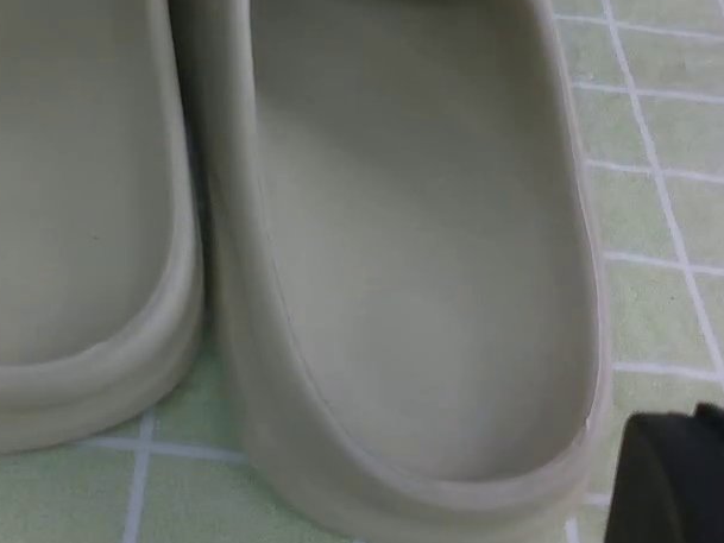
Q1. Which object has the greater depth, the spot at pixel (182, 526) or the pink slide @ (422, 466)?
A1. Not in the image

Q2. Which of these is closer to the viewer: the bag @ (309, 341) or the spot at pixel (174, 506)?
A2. Bag not visible

Q3. Point to a tan slide.
A3. (410, 196)

